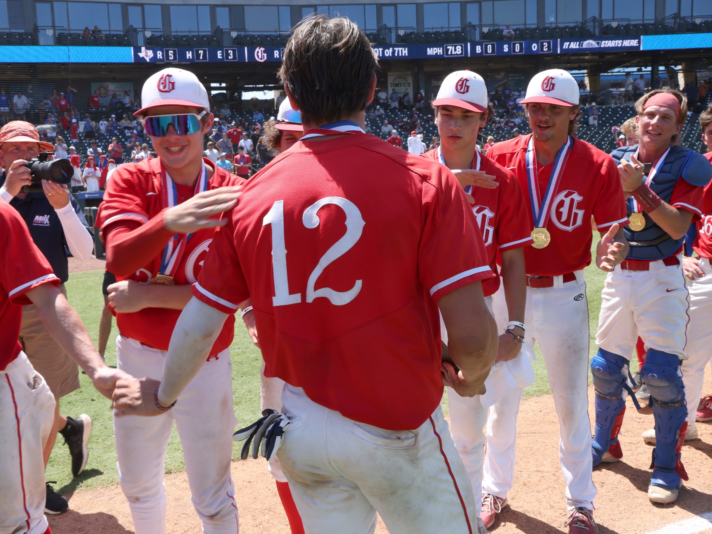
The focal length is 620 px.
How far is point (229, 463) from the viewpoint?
294 cm

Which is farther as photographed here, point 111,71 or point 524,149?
point 111,71

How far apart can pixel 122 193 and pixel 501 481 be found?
2740 millimetres

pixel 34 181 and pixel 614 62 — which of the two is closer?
pixel 34 181

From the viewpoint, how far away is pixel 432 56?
34.1 m

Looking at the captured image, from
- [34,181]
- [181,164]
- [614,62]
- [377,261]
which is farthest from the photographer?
[614,62]

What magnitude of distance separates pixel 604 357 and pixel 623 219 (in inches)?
40.2

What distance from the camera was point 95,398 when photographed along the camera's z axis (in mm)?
5779

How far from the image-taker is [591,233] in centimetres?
383

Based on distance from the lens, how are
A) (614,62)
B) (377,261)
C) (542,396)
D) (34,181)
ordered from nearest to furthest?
(377,261)
(34,181)
(542,396)
(614,62)

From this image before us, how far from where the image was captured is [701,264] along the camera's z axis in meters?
4.77

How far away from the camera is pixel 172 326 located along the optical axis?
2.83m

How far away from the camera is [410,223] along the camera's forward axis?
1776 mm

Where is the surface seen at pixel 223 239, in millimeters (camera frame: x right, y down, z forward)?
(-429, -89, 1966)

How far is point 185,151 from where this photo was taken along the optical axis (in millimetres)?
2897

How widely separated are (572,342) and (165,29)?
116ft

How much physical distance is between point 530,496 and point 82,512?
2865 mm

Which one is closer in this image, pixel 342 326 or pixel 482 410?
pixel 342 326

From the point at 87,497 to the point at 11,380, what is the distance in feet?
5.47

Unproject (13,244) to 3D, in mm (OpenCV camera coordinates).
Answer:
(-1491, -97, 2605)

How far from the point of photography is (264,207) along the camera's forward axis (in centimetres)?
184

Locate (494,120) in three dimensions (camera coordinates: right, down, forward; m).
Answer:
(7.42, -7.87, 33.47)

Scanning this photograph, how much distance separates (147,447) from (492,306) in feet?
6.68
